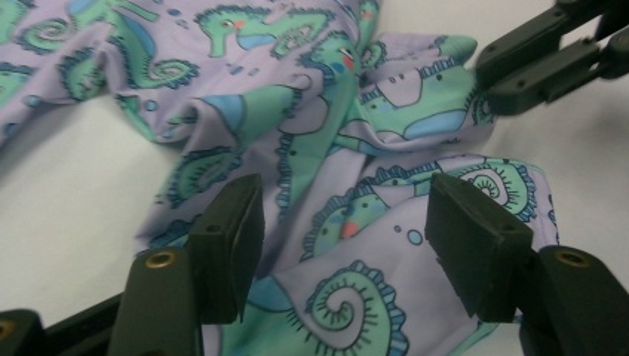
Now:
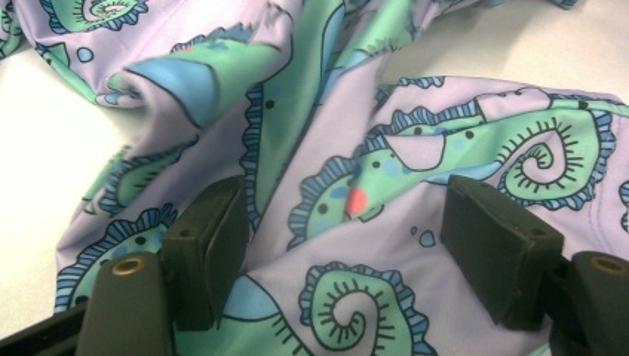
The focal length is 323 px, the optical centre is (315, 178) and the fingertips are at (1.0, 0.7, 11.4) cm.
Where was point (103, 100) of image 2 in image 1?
[160, 137]
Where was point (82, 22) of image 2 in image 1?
[148, 80]
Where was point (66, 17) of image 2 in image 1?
[136, 75]
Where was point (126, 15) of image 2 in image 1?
[182, 78]
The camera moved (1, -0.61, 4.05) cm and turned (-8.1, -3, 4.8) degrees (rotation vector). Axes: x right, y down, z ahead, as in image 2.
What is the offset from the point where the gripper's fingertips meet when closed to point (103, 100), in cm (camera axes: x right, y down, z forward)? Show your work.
Same point in image 1: (160, 137)
Lens distortion: small
Without the rotation = (160, 137) rotated by (8.1, 3, -4.8) degrees = (172, 104)
Disparity in x = 172 − 103 = 69 px
Pixels from centre = 172 − 315 = -143 px
Depth = (focal length × move right − pixels from centre × move ahead) ÷ disparity = (323 × 1 − (-143) × 4.05) ÷ 69 = (323 − (-579.15)) ÷ 69 = 902.15 ÷ 69 = 13.1 cm
Right of the camera = (x − centre x) × depth ÷ focal length = (103 − 315) × 13.1 ÷ 323 = -8.6 cm
Down from the camera = (y − centre y) × depth ÷ focal length = (100 − 178) × 13.1 ÷ 323 = -3.2 cm
Offset = (right, down, depth) − fingertips = (-8.6, -3.2, 13.1) − (1.0, 0.7, 11.4) = (-9.6, -3.9, 1.7) cm
Is that point where the fingertips would close? no
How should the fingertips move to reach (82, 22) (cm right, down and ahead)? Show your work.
Same point in image 1: (148, 80)
Lens distortion: small
Without the rotation = (148, 80) rotated by (8.1, 3, -4.8) degrees = (151, 45)
Disparity in x = 151 − 82 = 69 px
Pixels from centre = 151 − 315 = -164 px
Depth = (focal length × move right − pixels from centre × move ahead) ÷ disparity = (323 × 1 − (-164) × 4.05) ÷ 69 = (323 − (-664.2)) ÷ 69 = 987.2 ÷ 69 = 14.3 cm
Right of the camera = (x − centre x) × depth ÷ focal length = (82 − 315) × 14.3 ÷ 323 = -10.3 cm
Down from the camera = (y − centre y) × depth ÷ focal length = (22 − 178) × 14.3 ÷ 323 = -6.9 cm
Offset = (right, down, depth) − fingertips = (-10.3, -6.9, 14.3) − (1.0, 0.7, 11.4) = (-11.3, -7.6, 2.9) cm
Is that point where the fingertips would close? no
